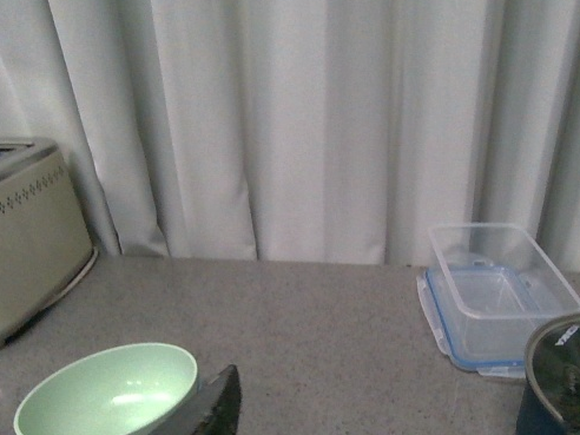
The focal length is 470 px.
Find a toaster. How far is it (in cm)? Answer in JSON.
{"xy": [35, 250], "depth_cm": 56.0}
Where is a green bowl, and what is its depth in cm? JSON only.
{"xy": [98, 406], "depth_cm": 41.5}
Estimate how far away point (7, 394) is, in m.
0.471
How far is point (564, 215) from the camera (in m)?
0.664
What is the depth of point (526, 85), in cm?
57.3
